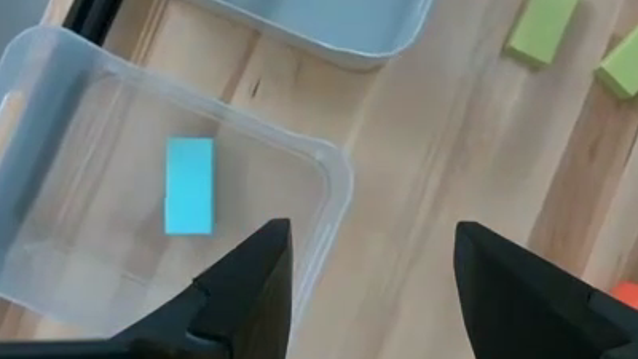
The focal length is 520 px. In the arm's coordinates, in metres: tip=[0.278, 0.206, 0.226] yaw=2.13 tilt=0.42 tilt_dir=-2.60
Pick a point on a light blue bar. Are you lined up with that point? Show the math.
Light blue bar: at (190, 150)
Spot straight below the gripper: (356, 212)
Offset right in the picture ≈ -0.103 m
Offset up in the picture ≈ 0.039 m
Picture right, in the arm's axes = (cos(yaw), sin(yaw)) = (cos(2.13), sin(2.13)) = (-0.531, 0.848)
Picture up, in the arm's axes = (-sin(yaw), cos(yaw)) = (-0.848, -0.531)
Move = offset right × picture right + offset up × picture up = -0.103 × (-0.531, 0.848) + 0.039 × (-0.848, -0.531) = (0.022, -0.108) m
New position = tip + move = (0.278, 0.206) + (0.022, -0.108) = (0.300, 0.098) m
Length of the move = √(0.022² + (-0.108)²) = 0.110 m
Lined up (within 0.02 m)? 0.110 ≥ 0.02, so no
